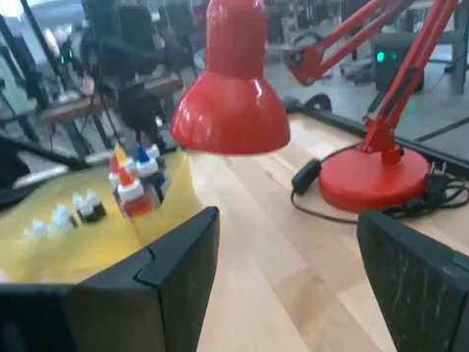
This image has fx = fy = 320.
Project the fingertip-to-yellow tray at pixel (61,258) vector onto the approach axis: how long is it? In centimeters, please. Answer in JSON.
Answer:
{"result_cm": 25.4}
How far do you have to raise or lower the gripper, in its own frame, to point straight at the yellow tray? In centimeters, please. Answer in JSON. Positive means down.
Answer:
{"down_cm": 19.5}
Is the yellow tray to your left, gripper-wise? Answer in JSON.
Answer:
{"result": true}
